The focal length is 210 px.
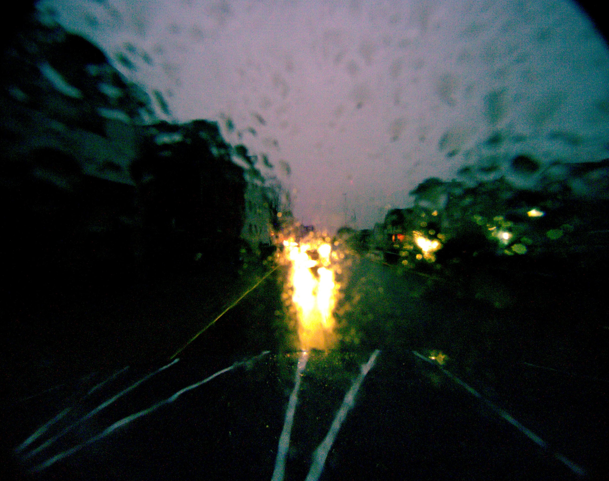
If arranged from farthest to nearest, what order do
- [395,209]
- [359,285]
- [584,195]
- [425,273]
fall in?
[395,209] → [584,195] → [425,273] → [359,285]

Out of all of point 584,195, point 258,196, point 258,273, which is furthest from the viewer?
point 258,196

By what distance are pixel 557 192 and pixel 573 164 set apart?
13.2 ft

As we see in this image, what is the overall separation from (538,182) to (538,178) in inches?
23.3

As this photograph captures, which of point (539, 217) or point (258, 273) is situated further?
point (539, 217)

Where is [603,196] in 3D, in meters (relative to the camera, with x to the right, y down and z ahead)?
(21.87, -3.37, 15.71)

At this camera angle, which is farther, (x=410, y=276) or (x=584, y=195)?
(x=584, y=195)

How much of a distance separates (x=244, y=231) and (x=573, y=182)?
29.2 m

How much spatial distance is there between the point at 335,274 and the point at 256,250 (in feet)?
58.2

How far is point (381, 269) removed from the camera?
1154cm

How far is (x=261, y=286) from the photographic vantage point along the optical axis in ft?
26.9

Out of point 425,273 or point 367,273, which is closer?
point 425,273

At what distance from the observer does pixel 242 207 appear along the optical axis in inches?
851

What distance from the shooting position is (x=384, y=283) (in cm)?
802

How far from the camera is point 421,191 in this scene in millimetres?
43474

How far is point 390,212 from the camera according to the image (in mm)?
77655

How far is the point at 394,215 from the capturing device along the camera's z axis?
76.0 meters

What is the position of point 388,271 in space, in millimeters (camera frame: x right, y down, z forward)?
(4114, 1435, 10661)

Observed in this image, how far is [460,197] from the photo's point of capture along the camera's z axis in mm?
32428

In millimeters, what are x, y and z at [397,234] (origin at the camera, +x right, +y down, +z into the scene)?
(29705, -2694, 69336)

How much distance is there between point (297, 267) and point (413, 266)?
671 centimetres

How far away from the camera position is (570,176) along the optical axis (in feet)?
58.6

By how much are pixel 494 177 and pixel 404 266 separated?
221 inches
